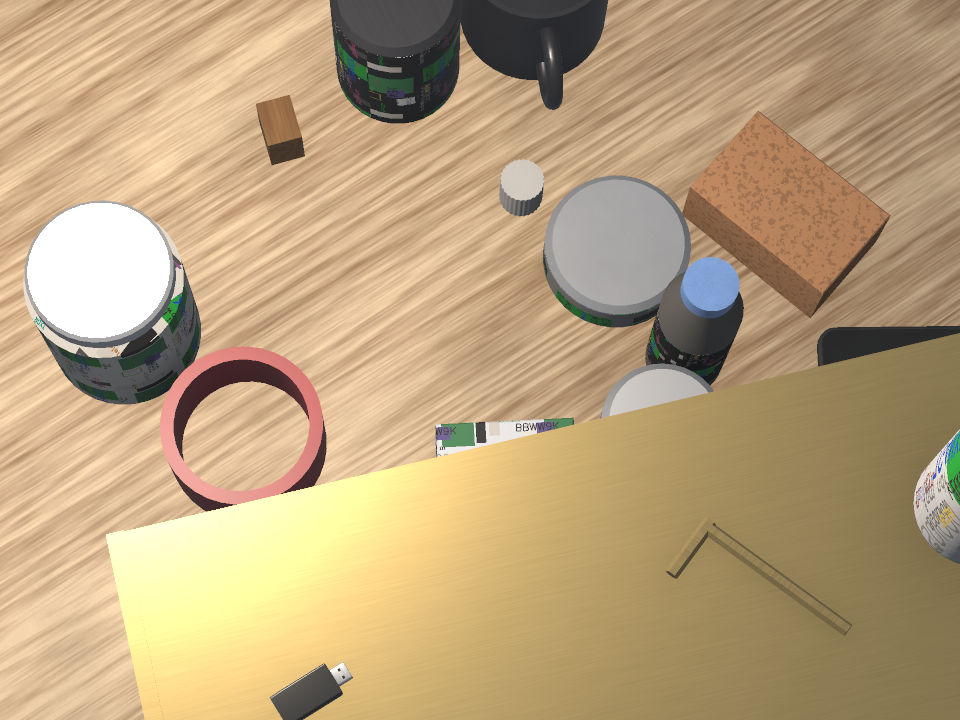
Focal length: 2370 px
1. Looking at this photo, what's the depth of the spot at pixel (x=253, y=315) (m)? Leave out the unit.
1.39
2. How much larger is the depth of the spot at pixel (x=62, y=614) than that of the plug @ (x=311, y=692) (m)? Leave out the unit.
0.34
3. What margin of depth does the bottle @ (x=697, y=319) have over the hex key @ (x=757, y=566) (m)? Leave out the unit.
0.25
4. Any idea how far the cap @ (x=521, y=187) is from the bottle @ (x=697, y=319) (m)? Leave out the unit.
0.17
5. distance from camera to the spot at pixel (x=772, y=259) (m)? Leave out the unit.
1.37
